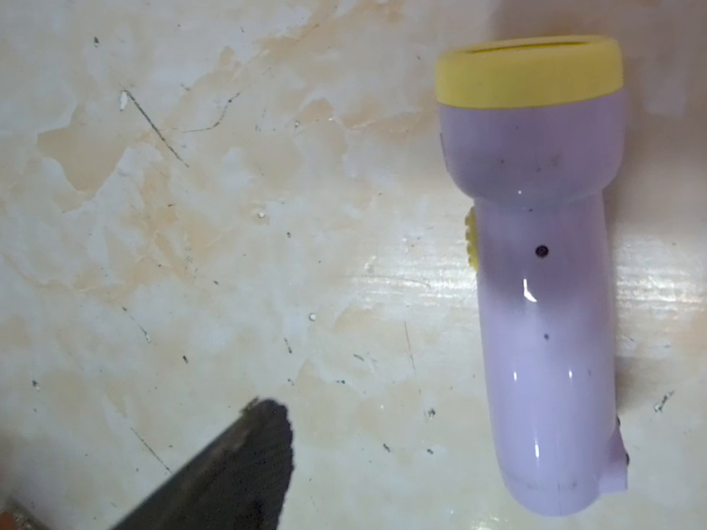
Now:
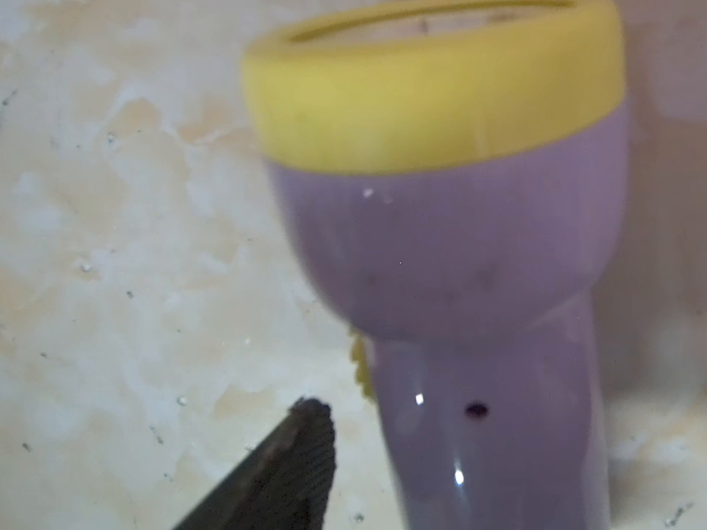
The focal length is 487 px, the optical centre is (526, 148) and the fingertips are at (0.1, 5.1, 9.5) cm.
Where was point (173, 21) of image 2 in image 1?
[351, 51]
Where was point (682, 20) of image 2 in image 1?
[660, 56]
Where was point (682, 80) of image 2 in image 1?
[660, 91]
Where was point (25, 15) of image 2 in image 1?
[256, 45]
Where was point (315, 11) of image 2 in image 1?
[444, 46]
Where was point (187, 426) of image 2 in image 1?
[312, 338]
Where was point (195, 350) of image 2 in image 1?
[328, 277]
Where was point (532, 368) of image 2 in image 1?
[572, 229]
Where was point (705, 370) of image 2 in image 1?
[678, 285]
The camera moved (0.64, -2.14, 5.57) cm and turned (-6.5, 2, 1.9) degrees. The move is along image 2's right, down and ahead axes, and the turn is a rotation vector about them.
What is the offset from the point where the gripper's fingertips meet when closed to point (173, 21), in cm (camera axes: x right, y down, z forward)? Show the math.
Match in image 1: (351, 51)
Lens distortion: small
Corrected for the turn = (351, 51) rotated by (6.5, -2, -1.9) degrees = (322, -3)
Parallax in x = 322 - 173 = 149 px
Pixels from centre = 322 - 526 = -204 px
Depth = (focal length * move right - pixels from centre * move ahead) / parallax = (487 * 0.64 - (-204) * 5.57) / 149 = (311.68 - (-1136.28)) / 149 = 1447.96 / 149 = 9.7 cm
Right of the camera = (x - centre x) * depth / focal length = (173 - 526) * 9.7 / 487 = -7.0 cm
Down from the camera = (y - centre y) * depth / focal length = (21 - 148) * 9.7 / 487 = -2.5 cm
Offset = (right, down, depth) - fingertips = (-7.0, -2.5, 9.7) - (0.1, 5.1, 9.5) = (-7.1, -7.6, 0.2) cm
Is that point where the fingertips would close? no
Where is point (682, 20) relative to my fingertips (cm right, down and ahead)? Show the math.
Match in image 1: (660, 56)
Lens distortion: small
Corrected for the turn = (660, 56) rotated by (6.5, -2, -1.9) degrees = (641, -6)
Parallax in x = 641 - 682 = -41 px
Pixels from centre = 641 - 526 = 115 px
Depth = (focal length * move right - pixels from centre * move ahead) / parallax = (487 * 0.64 - 115 * 5.57) / (-41) = (311.68 - 640.55) / (-41) = -328.87 / (-41) = 8.0 cm
Right of the camera = (x - centre x) * depth / focal length = (682 - 526) * 8.0 / 487 = 2.6 cm
Down from the camera = (y - centre y) * depth / focal length = (20 - 148) * 8.0 / 487 = -2.1 cm
Offset = (right, down, depth) - fingertips = (2.6, -2.1, 8.0) - (0.1, 5.1, 9.5) = (2.5, -7.2, -1.5) cm
Is that point where the fingertips would close? no
